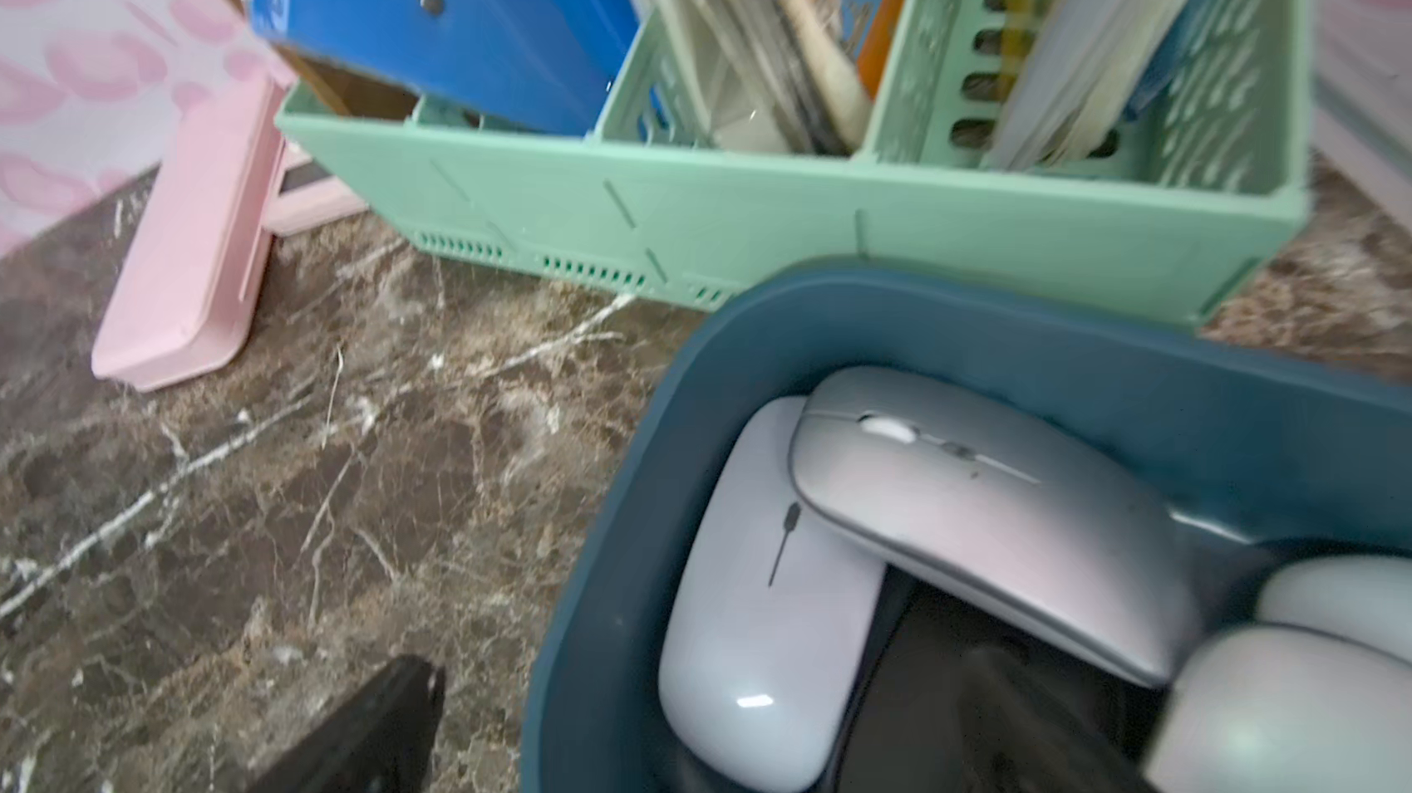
> 9 cm: is the silver mouse seen at (985, 506) wider than that? True or false?
False.
> Length of the straight line joining the black mouse seen at (915, 740) and the white mouse seen at (760, 600)? Use a full sentence.
Between the black mouse seen at (915, 740) and the white mouse seen at (760, 600), the distance is 5.1 cm.
